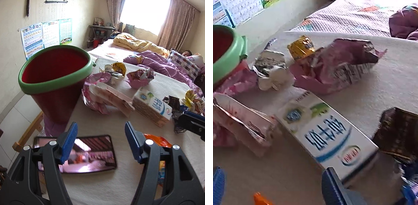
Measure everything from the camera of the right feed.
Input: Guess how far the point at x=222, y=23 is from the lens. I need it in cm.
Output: Roughly 152.3 centimeters.
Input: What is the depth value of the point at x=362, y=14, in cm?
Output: Roughly 116.4 centimeters.
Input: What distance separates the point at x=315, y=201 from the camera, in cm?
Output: Roughly 19.2 centimeters.
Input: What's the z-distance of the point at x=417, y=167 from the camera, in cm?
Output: Roughly 18.7 centimeters.
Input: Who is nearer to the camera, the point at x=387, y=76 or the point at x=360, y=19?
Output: The point at x=387, y=76.
